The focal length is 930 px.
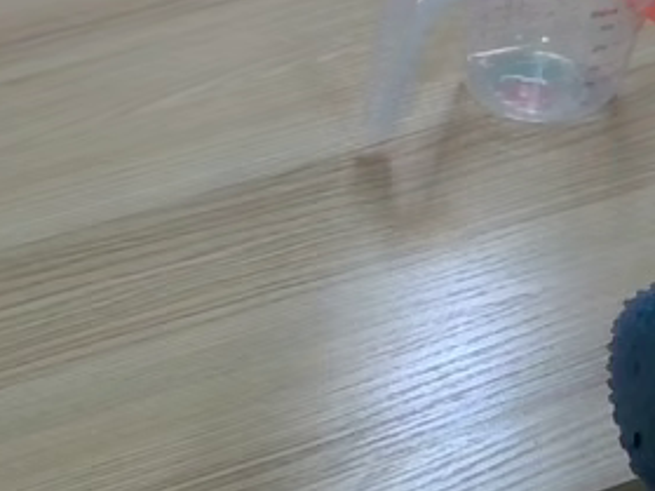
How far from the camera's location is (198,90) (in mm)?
495

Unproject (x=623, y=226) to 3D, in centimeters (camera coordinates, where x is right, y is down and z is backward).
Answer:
(12.3, -0.7, -41.5)

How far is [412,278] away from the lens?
1.297ft

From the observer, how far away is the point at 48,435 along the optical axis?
0.339 m

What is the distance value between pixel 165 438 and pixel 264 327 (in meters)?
0.064

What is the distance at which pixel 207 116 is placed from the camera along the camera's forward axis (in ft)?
1.573

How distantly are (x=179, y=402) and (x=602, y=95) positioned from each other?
0.250 meters

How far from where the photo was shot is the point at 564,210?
423mm

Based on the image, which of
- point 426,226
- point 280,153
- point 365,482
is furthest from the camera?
point 280,153

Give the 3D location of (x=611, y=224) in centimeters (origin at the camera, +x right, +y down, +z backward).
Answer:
(11.9, -0.8, -41.7)

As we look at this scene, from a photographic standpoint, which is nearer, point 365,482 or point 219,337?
point 365,482

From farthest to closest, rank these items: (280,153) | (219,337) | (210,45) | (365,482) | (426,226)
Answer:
(210,45) → (280,153) → (426,226) → (219,337) → (365,482)

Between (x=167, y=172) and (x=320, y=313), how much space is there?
118 millimetres

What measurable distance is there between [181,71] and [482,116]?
0.162 m

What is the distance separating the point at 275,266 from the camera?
0.402m

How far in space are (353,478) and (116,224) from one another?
170mm

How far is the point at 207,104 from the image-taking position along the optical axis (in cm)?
48.6

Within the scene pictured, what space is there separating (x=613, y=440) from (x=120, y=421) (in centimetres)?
17.8

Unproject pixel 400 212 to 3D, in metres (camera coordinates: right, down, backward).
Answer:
(0.031, -0.014, -0.424)

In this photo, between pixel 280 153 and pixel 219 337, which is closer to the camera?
pixel 219 337

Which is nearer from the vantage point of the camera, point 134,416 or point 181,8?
point 134,416

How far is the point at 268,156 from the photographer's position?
0.455 meters

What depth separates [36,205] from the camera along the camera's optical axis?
43.3 centimetres
